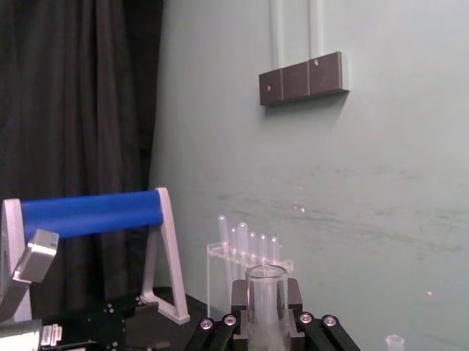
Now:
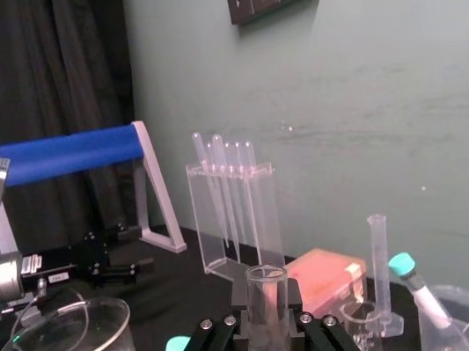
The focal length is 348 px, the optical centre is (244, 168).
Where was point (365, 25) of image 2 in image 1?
[387, 130]
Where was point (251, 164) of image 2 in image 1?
[274, 257]
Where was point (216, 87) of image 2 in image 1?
[234, 156]
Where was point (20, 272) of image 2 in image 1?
[40, 343]
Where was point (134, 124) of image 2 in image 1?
[158, 190]
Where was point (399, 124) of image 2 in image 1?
[411, 227]
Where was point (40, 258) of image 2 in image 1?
[60, 329]
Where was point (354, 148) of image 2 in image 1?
[364, 241]
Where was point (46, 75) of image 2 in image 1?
[76, 122]
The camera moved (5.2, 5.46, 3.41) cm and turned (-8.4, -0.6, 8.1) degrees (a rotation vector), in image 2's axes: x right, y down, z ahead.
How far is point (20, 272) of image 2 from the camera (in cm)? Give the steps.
Same point in image 1: (40, 343)
Lens distortion: small
Without the rotation = (40, 343) rotated by (8.4, 0.6, -8.1) degrees = (79, 307)
Disparity in x = 79 - 20 = 59 px
Pixels from centre = 79 - 244 = -165 px
Depth = (focal length * move right - pixels from centre * move ahead) / disparity = (348 * 5.2 - (-165) * 3.41) / 59 = (1809.6 - (-562.65)) / 59 = 2372.25 / 59 = 40.2 cm
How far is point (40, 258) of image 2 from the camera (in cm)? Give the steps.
Same point in image 1: (60, 329)
Lens distortion: small
Without the rotation = (60, 329) rotated by (8.4, 0.6, -8.1) degrees = (95, 292)
Disparity in x = 95 - 40 = 55 px
Pixels from centre = 95 - 244 = -149 px
Depth = (focal length * move right - pixels from centre * move ahead) / disparity = (348 * 5.2 - (-149) * 3.41) / 55 = (1809.6 - (-508.09)) / 55 = 2317.69 / 55 = 42.1 cm
